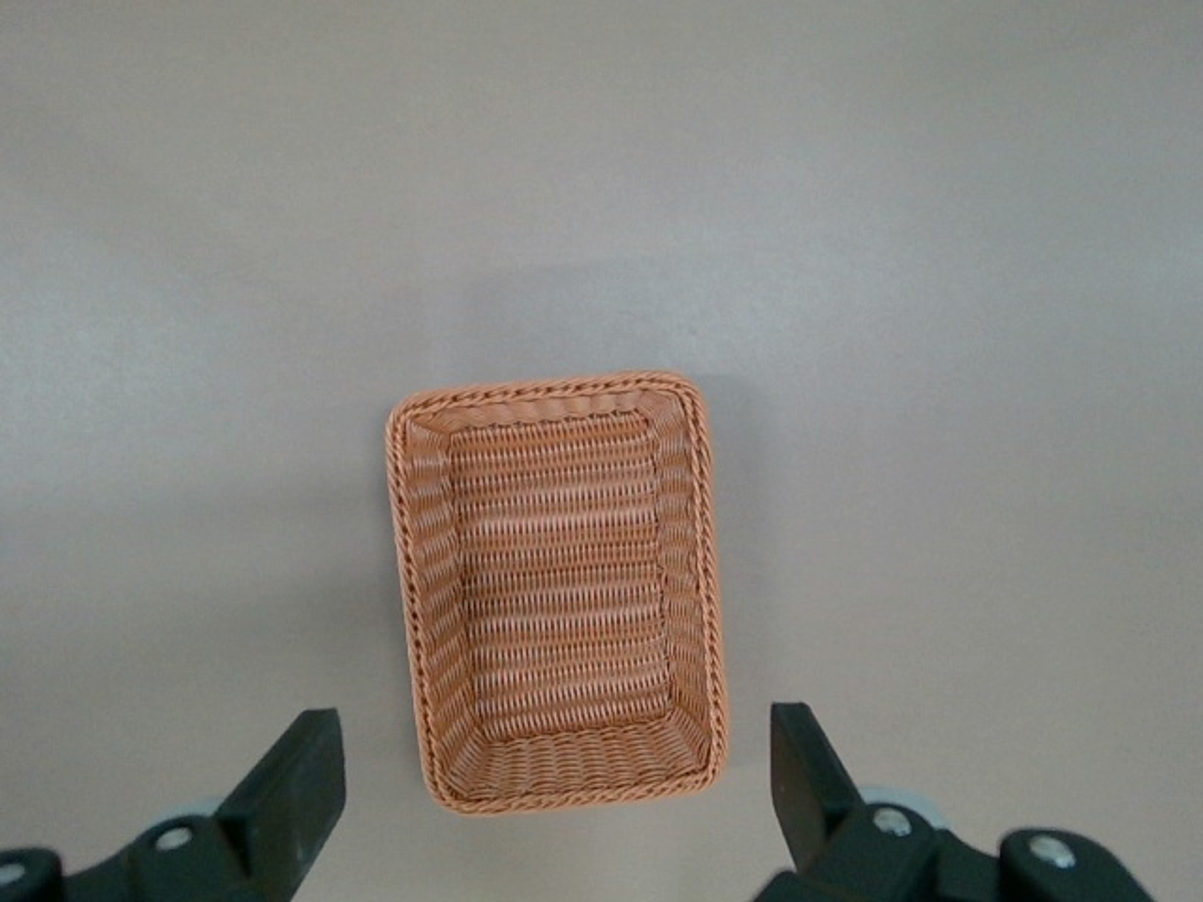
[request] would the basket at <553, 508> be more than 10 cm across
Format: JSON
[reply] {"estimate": true}
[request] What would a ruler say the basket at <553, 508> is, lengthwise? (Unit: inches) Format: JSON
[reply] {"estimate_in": 13.4}
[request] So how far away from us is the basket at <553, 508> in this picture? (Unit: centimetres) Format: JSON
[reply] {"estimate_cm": 61.4}
